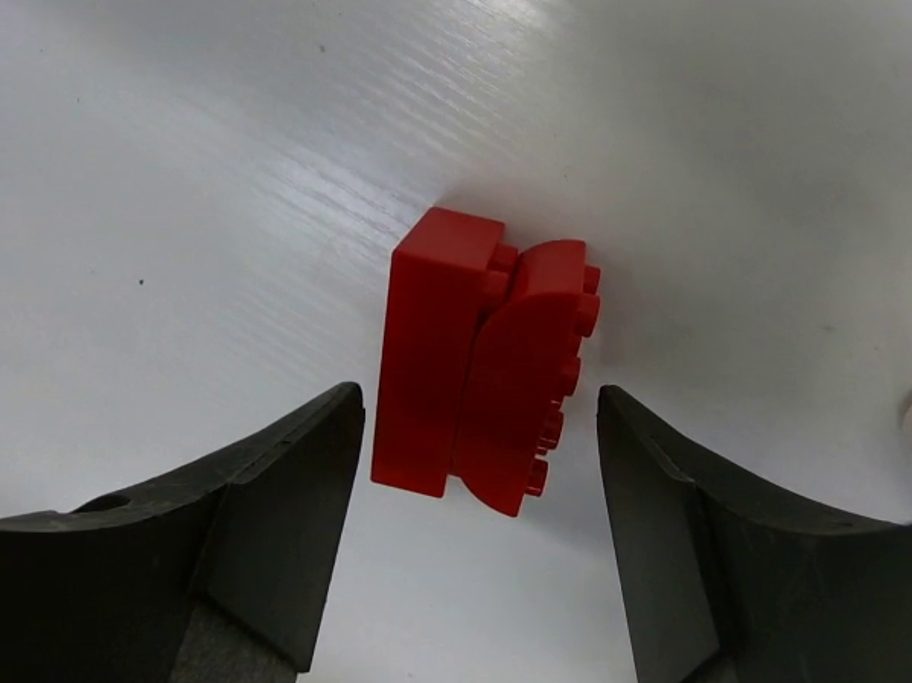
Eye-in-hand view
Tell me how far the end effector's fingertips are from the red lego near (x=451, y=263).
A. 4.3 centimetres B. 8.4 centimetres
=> A.
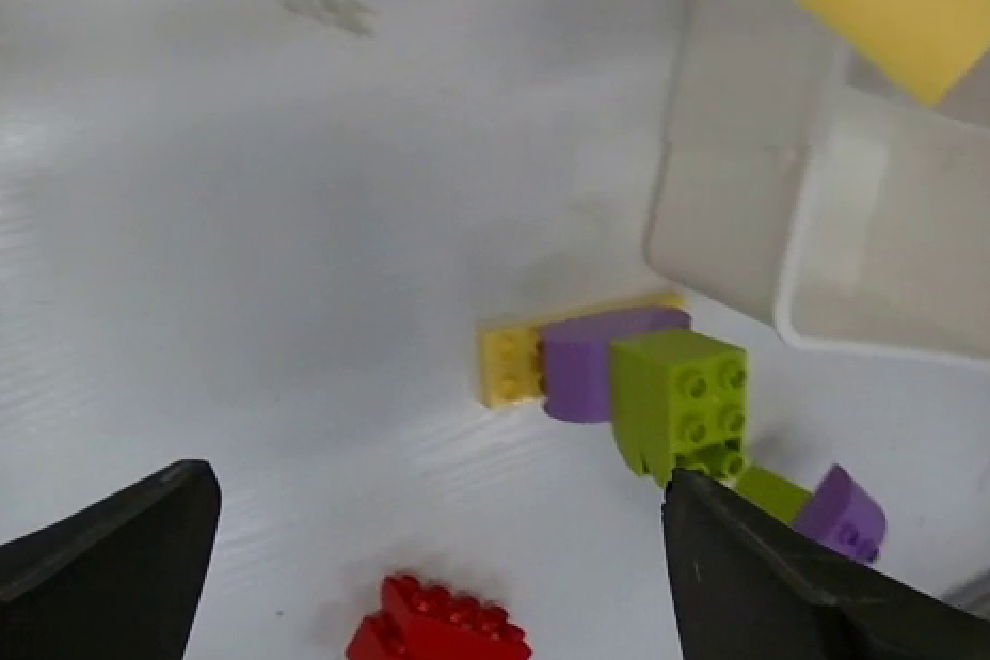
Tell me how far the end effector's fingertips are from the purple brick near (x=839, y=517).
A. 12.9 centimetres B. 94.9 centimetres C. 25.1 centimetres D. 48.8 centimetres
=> C.
